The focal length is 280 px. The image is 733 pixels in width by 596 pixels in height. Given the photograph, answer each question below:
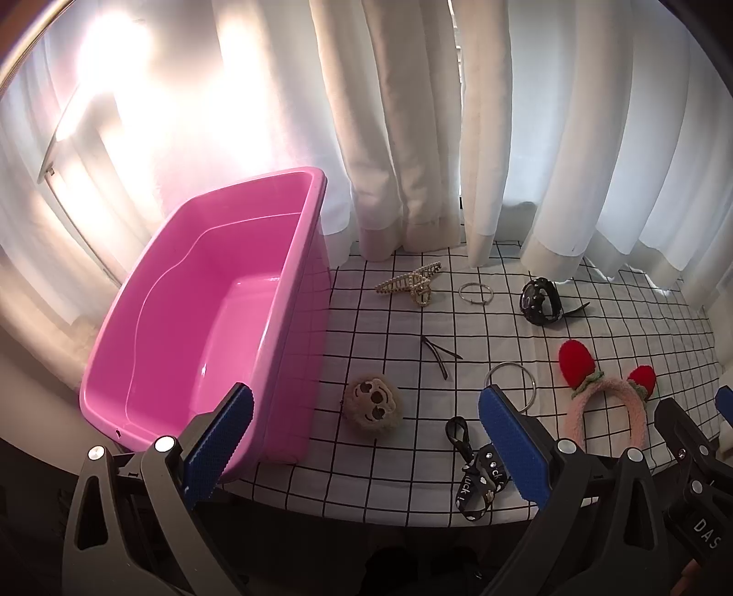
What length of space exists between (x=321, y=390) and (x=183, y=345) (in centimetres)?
22.0

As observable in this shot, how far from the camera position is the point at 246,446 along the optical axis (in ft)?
0.462

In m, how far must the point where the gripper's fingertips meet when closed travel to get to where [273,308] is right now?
0.103

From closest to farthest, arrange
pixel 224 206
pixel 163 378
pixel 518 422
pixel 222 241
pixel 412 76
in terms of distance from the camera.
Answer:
1. pixel 518 422
2. pixel 412 76
3. pixel 163 378
4. pixel 224 206
5. pixel 222 241

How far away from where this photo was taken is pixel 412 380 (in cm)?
34.9

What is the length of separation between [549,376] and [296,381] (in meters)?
0.323

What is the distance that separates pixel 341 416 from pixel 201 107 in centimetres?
49.8

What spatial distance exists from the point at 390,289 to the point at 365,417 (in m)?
0.203

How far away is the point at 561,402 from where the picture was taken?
295 millimetres

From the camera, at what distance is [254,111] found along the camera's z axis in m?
0.270

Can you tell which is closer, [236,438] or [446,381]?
[236,438]

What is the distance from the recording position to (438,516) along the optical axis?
240mm

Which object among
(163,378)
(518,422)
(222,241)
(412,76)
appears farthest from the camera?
(222,241)

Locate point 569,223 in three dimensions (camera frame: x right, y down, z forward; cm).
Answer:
(28.2, -11.6, 30.7)

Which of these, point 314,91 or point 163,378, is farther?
point 163,378

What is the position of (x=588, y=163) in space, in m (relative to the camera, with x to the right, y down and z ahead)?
(0.270, -0.174, 0.230)

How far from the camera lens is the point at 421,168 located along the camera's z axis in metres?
0.342

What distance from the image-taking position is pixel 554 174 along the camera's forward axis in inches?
11.35

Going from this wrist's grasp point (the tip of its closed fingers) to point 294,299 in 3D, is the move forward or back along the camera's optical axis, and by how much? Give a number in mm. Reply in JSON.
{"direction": "forward", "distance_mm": 81}

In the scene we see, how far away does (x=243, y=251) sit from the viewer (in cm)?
43.3

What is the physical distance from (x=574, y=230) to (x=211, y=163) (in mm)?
566

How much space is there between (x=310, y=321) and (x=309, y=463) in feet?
0.567

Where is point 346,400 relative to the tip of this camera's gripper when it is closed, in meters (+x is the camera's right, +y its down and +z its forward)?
(-0.024, 0.072, 0.176)

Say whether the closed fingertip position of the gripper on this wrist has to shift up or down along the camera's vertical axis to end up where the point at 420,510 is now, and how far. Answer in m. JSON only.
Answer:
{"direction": "down", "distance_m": 0.190}

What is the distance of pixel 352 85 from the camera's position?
245 mm

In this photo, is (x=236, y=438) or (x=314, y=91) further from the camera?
(x=314, y=91)

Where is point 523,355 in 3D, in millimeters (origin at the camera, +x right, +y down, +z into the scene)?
(215, 68, 343)
